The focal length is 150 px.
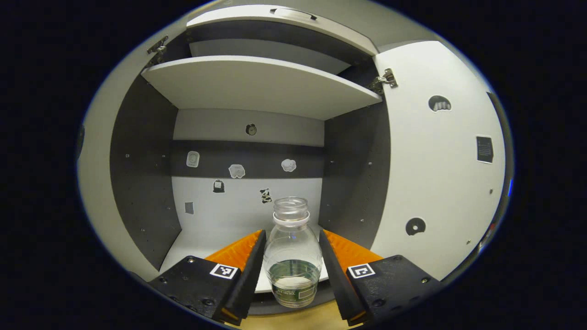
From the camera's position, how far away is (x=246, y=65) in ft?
0.55

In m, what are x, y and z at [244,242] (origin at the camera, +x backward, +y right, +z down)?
(-0.119, -0.047, 0.083)

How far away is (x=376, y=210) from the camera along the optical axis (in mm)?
268

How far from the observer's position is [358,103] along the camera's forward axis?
11.74 inches

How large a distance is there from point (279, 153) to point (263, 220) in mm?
242

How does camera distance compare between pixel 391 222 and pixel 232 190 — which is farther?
pixel 232 190

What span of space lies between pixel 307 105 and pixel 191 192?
42.6cm

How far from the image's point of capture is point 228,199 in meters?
0.39

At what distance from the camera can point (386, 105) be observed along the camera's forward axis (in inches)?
9.40

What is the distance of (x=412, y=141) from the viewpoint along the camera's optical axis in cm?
19.0

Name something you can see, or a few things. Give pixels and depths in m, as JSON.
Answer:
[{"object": "bottle", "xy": [293, 256], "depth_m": 0.111}]

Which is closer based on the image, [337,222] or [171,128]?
[171,128]

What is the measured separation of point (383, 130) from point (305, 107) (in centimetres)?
21.3

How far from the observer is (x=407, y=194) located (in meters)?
0.20

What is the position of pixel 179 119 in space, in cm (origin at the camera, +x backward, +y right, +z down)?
(-31.1, -33.5, -15.9)

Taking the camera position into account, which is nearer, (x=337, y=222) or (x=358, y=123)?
(x=358, y=123)

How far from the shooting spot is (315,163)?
0.47 meters

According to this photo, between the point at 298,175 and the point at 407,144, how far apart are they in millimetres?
324
